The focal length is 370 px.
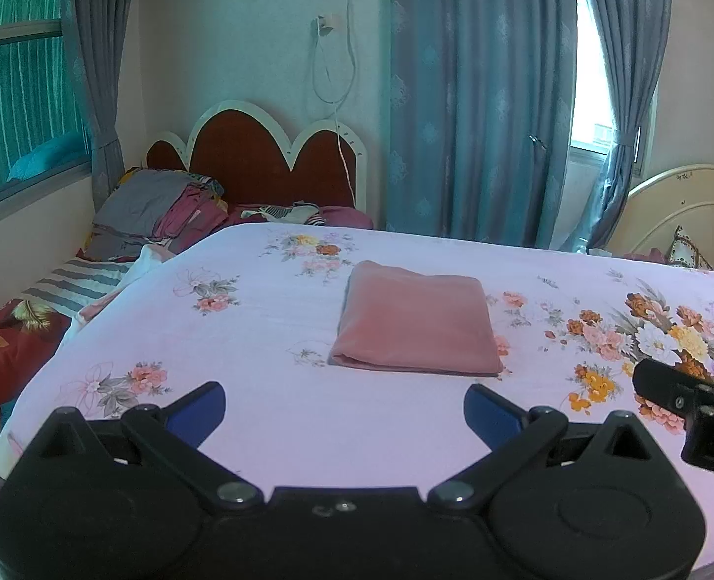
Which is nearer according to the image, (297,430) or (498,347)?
(297,430)

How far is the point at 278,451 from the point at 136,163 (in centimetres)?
226.9

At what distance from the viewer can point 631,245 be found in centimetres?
156.4

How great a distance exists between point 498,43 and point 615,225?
105.0 cm

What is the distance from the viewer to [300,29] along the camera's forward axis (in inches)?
60.48

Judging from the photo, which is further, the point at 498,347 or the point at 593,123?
the point at 593,123

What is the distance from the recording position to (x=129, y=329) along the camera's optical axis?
0.59 metres

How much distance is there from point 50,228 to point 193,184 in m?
0.88

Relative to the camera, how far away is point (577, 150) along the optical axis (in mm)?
1502

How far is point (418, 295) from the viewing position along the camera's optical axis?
66.3 centimetres

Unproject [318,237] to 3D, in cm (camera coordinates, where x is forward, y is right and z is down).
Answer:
(96.9, -10.3, -14.1)

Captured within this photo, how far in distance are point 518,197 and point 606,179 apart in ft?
1.63

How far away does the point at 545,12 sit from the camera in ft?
3.72

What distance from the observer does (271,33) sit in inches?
61.78

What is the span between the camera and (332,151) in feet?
5.79

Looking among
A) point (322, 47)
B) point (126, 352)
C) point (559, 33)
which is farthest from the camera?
point (322, 47)

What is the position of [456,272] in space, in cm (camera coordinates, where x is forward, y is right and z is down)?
(82.2, 22.9, -4.1)

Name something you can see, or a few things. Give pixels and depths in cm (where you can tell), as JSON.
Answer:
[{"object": "striped blanket", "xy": [78, 285], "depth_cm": 137.2}, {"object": "floral pink bedsheet", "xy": [256, 310], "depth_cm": 66.9}, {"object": "cream headboard", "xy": [691, 211]}, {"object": "pink cloth", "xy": [415, 322], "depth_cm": 60.9}, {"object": "red headboard", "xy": [256, 156], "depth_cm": 185.3}]
